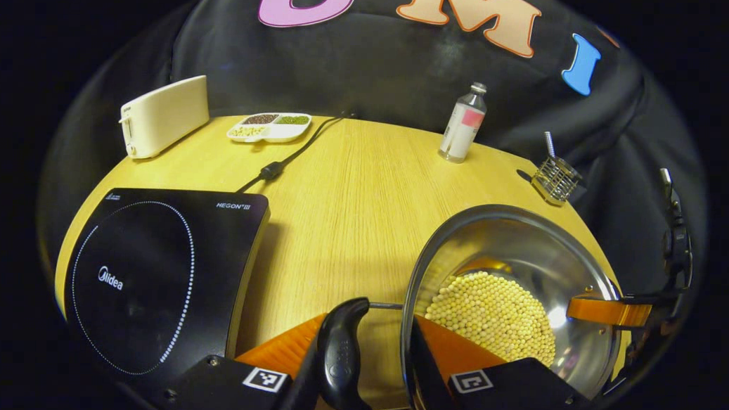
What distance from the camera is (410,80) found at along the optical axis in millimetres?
458

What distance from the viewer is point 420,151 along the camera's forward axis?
0.424 metres

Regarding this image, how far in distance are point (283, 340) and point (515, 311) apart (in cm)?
20.8

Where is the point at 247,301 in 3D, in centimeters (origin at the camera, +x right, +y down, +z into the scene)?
(-10.1, 8.9, 15.7)

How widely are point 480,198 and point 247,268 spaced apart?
340 millimetres

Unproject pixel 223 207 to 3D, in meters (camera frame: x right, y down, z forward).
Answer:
(-0.124, -0.001, 0.170)

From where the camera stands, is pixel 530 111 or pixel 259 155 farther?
pixel 530 111

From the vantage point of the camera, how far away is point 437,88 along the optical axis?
0.464 metres

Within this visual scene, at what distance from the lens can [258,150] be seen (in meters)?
0.349

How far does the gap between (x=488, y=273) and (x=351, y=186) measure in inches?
8.24

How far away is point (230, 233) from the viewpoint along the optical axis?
0.151 meters

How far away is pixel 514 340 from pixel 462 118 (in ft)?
1.287

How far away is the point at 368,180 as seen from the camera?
320 mm

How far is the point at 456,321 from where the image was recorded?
15.0cm

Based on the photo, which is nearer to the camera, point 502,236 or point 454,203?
point 502,236

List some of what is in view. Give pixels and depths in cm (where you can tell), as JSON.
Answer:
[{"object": "black glass induction cooktop", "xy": [155, 271]}, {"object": "shiny round stainless-steel pot", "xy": [520, 251], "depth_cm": 18.9}, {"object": "black curved plastic handle", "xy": [343, 357], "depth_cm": 8.2}]

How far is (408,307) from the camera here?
10.4 centimetres

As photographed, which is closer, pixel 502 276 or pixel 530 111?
pixel 502 276
